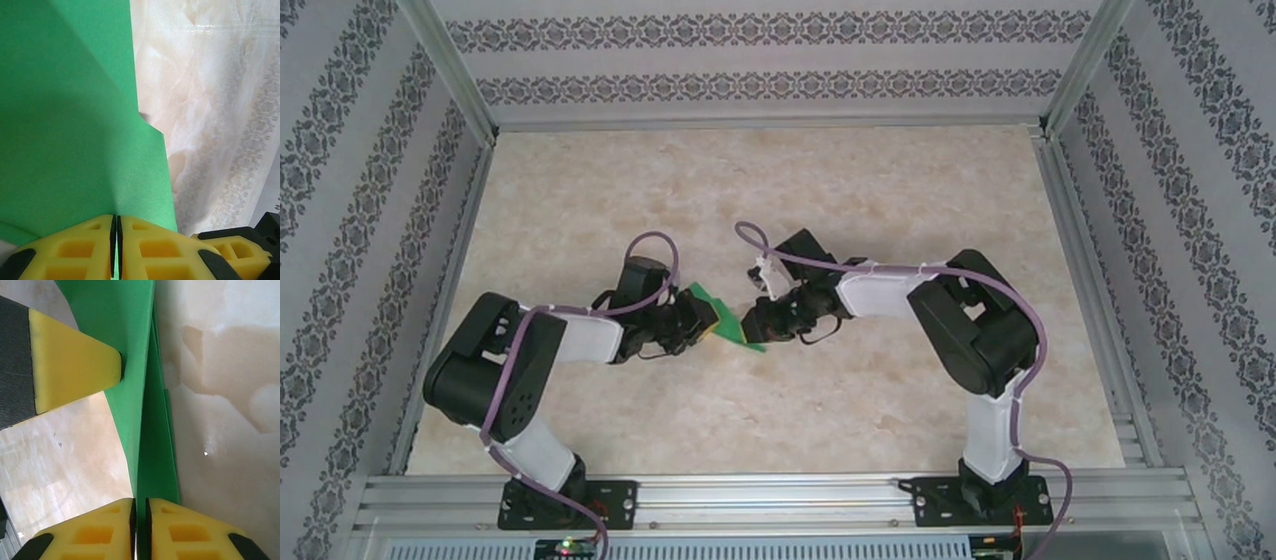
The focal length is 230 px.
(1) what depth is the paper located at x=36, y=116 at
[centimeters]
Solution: 5.7 cm
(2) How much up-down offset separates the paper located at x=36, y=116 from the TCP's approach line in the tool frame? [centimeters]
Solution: up by 5.3 cm
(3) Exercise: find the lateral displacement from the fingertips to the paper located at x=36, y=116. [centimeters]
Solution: left by 2.0 cm
